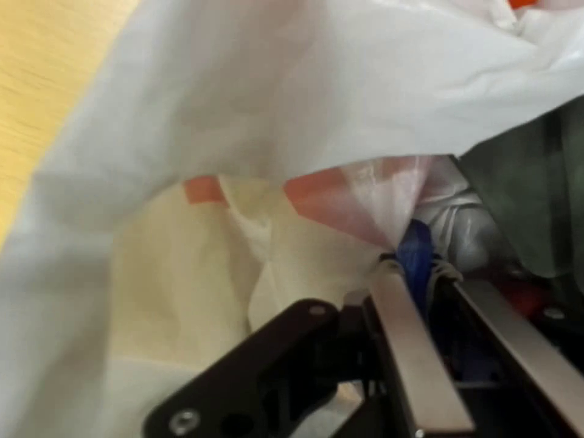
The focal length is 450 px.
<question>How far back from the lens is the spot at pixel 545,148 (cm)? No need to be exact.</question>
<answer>15 cm.</answer>
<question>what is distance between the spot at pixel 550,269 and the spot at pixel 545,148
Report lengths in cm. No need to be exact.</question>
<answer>5 cm.</answer>
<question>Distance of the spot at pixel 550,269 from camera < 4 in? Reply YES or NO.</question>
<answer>NO.</answer>
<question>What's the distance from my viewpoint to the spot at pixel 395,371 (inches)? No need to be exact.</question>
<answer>3 in.</answer>
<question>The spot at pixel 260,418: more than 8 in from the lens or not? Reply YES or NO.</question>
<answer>NO.</answer>
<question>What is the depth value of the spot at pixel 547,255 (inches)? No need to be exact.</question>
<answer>6 in.</answer>
